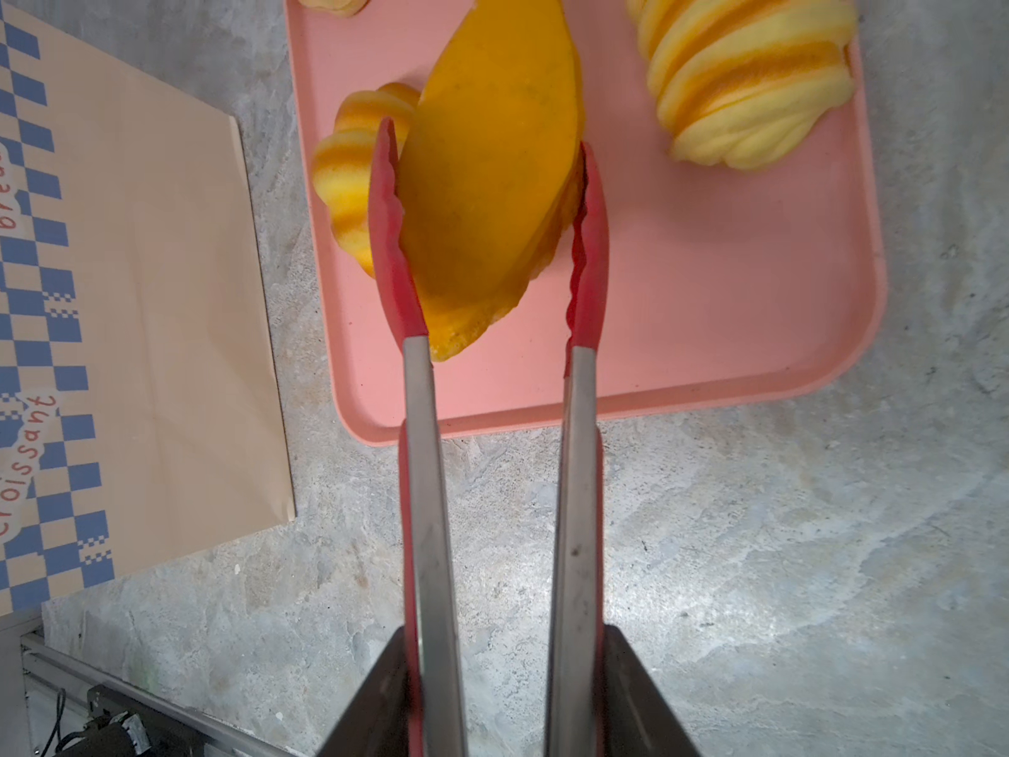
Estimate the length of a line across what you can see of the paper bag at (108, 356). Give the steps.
True span ≈ 27.4 cm
Edge pixels: (108, 56), (108, 580)
Apparent span = 580 − 56 = 524 px
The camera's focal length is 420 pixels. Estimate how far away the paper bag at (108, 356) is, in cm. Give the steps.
Depth = focal length × true span ÷ apparent span = 420 × 27.4 ÷ 524 = 22.0 cm
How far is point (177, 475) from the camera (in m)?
0.24
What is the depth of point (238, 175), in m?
0.30
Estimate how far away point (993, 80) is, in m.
0.14
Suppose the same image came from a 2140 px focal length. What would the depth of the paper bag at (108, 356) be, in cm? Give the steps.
Depth = focal length × true span ÷ apparent span = 2140 × 27.4 ÷ 524 = 111.9 cm
